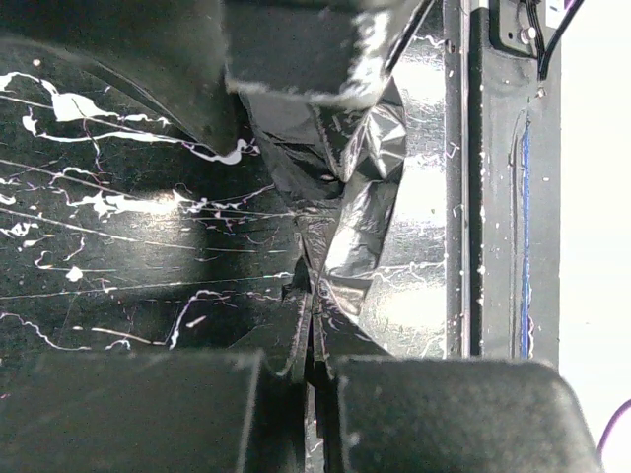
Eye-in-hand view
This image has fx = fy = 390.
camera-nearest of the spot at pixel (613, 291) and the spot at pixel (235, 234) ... The spot at pixel (235, 234).
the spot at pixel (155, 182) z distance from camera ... 20 cm.
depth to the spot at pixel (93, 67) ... 11 cm.
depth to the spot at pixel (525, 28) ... 34 cm.
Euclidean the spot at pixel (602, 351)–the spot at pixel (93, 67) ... 55 cm.
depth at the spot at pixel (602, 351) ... 44 cm.
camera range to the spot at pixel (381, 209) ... 19 cm.
